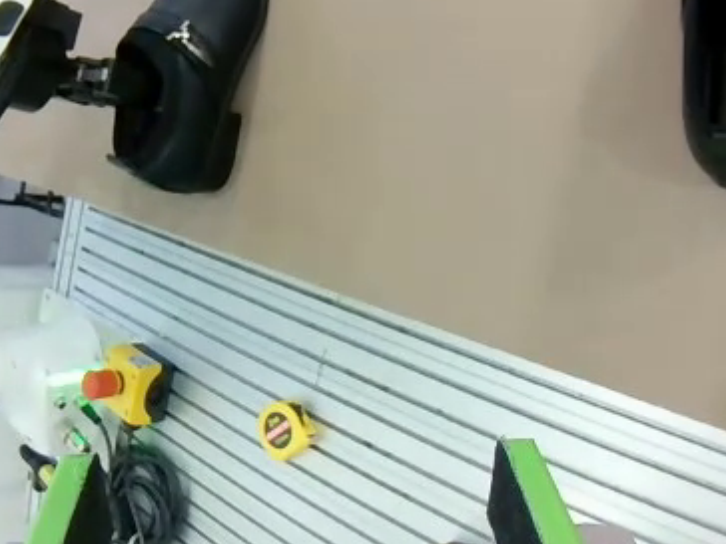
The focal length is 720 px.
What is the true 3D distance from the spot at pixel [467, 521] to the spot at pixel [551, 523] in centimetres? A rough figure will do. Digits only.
55
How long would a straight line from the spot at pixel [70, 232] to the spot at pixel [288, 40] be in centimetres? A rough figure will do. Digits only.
58
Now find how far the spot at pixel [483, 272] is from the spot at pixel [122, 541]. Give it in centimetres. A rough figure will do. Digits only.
67
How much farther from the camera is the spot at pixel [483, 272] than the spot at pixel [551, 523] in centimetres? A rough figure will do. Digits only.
35
